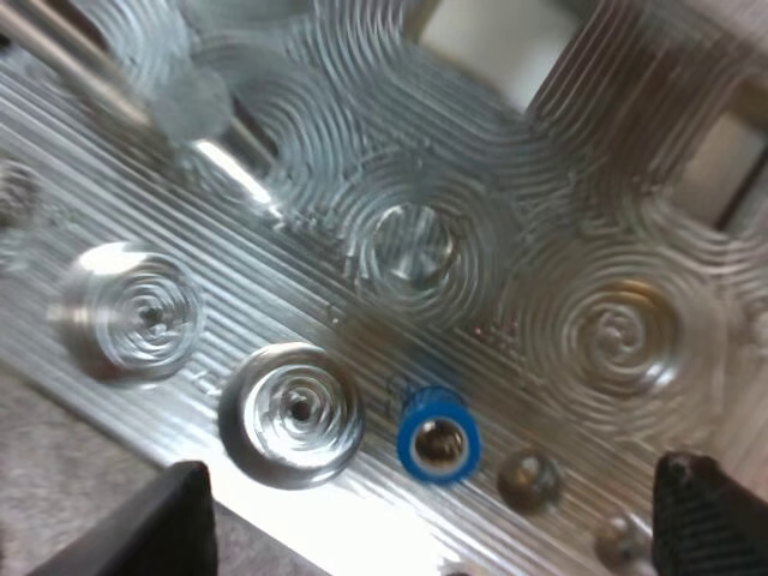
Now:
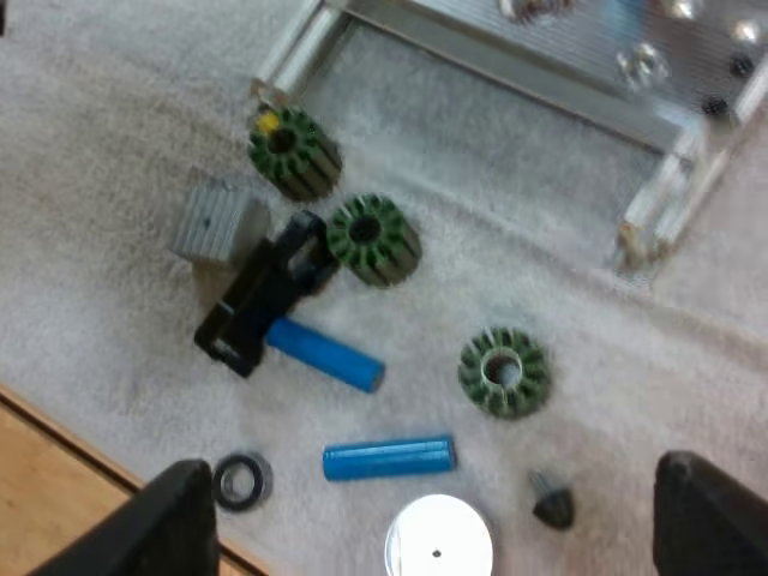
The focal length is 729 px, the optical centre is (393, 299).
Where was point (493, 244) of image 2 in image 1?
out of view
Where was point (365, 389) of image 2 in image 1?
out of view
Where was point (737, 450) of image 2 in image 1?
out of view
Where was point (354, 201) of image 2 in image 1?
out of view
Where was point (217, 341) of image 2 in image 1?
out of view
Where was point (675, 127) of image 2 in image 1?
out of view
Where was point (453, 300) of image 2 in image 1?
out of view
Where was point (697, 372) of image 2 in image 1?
out of view
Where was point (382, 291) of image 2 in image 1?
out of view
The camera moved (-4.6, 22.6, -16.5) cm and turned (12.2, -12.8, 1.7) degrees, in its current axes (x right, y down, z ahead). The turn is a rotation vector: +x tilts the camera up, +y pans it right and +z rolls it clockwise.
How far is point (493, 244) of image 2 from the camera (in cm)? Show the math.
Same point in image 1: out of view, so can't triangulate
Depth by eye ≈ 37.8 cm
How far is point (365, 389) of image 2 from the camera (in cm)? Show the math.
Same point in image 1: out of view, so can't triangulate
Depth by eye ≈ 36.6 cm
